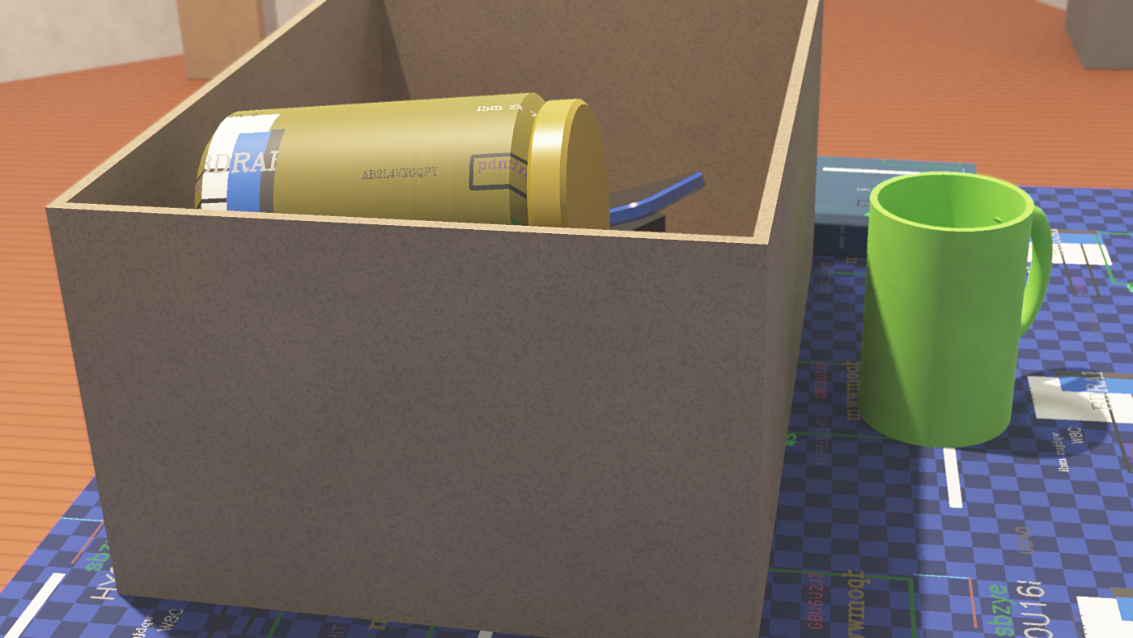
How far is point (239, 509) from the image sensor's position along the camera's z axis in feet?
1.997

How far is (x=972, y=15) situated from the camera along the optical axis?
393.6cm

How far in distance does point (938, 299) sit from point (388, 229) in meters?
0.273

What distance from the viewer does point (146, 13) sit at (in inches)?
147.78

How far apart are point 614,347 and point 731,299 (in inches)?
1.78

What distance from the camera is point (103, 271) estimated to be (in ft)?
1.879

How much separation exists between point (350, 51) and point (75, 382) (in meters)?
1.573

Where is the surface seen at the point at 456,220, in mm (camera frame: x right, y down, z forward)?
(-40, -36, 574)

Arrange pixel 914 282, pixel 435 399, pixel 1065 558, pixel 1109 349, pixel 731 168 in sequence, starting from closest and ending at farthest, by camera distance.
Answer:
pixel 435 399 < pixel 1065 558 < pixel 914 282 < pixel 1109 349 < pixel 731 168

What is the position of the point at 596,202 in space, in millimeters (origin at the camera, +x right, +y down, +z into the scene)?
(12, -46, 617)

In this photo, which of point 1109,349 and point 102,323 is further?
point 1109,349

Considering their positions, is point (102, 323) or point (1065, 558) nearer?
point (102, 323)

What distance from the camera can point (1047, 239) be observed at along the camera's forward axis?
0.753 m

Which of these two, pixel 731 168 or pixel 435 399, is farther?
pixel 731 168

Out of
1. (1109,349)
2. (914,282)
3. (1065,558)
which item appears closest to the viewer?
(1065,558)

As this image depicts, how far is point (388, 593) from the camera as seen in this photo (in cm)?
61.2

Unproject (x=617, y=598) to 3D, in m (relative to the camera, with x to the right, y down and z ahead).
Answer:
(0.019, 0.106, 0.592)

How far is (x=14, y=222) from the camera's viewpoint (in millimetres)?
2871

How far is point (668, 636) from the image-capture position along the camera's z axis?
0.595 m

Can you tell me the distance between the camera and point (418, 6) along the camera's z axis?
0.900 metres

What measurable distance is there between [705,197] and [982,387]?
252mm

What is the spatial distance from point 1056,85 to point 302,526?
3100 mm

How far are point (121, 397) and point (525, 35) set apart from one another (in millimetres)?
384
